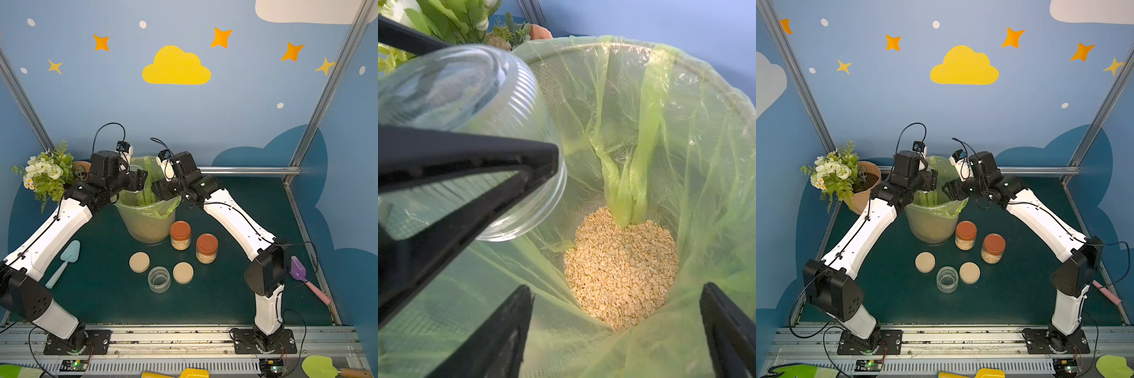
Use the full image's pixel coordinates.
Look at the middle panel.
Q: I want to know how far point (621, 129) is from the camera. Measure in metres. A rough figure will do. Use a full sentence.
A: Relative to the camera, point (621, 129) sits at a depth of 0.25 m.
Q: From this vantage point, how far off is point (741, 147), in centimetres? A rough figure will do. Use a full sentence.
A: Along the camera's viewing axis, point (741, 147) is 12 cm out.
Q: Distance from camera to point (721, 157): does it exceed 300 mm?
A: No.
